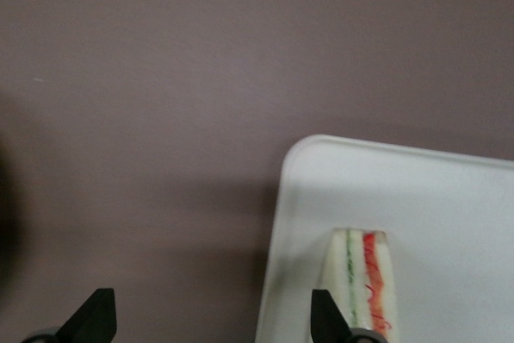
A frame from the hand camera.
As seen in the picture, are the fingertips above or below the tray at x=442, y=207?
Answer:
In the picture, the fingertips are below the tray at x=442, y=207.
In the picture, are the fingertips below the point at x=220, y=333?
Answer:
No.
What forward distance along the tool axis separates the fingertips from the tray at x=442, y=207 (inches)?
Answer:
The forward distance from the fingertips along the gripper's axis to the tray at x=442, y=207 is 5.9 in.
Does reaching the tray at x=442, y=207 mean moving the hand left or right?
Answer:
To center on the tray at x=442, y=207, the arm must translate right.
